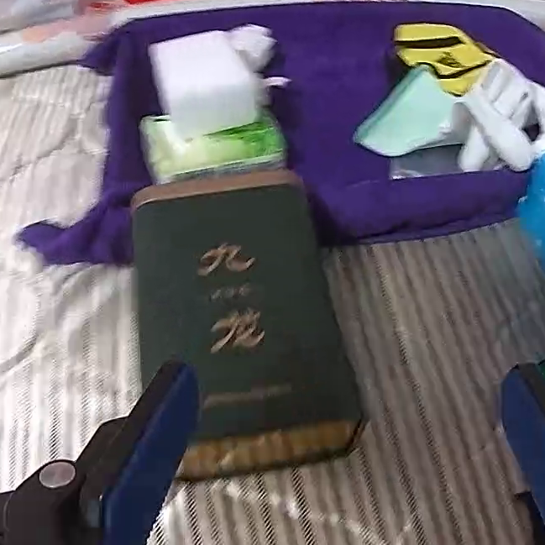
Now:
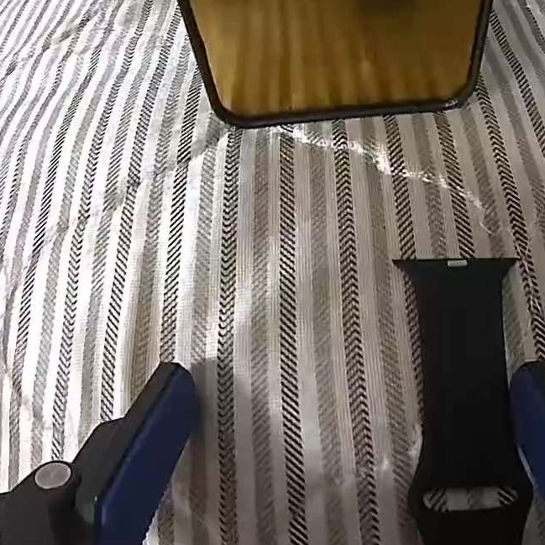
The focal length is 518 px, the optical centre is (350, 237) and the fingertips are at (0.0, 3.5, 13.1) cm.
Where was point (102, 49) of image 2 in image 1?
[58, 385]
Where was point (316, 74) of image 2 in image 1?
[238, 443]
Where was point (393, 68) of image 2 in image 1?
[294, 433]
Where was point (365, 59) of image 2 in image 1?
[272, 429]
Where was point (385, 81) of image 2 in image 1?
[288, 442]
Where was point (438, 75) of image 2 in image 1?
[328, 435]
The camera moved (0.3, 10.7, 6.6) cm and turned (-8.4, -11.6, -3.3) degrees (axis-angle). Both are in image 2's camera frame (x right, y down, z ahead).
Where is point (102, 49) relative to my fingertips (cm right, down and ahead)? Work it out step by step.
In image 1: (58, 385)
Lens distortion: too large to triangulate
Depth by eye: about 18.4 cm
Right of the camera: about -10.1 cm
Down from the camera: about -7.7 cm
Offset = (right, down, depth) - fingertips = (-10.1, -7.7, 18.4) - (0.0, 3.5, 13.1) = (-10.1, -11.2, 5.3) cm
Would the fingertips close on that exact spot? no
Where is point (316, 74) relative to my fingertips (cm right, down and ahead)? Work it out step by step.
In image 1: (238, 443)
Lens distortion: too large to triangulate
Depth by eye: about 14.1 cm
Right of the camera: about -1.0 cm
Down from the camera: about -4.6 cm
Offset = (right, down, depth) - fingertips = (-1.0, -4.6, 14.1) - (0.0, 3.5, 13.1) = (-1.0, -8.1, 1.0) cm
Would the fingertips close on that exact spot? no
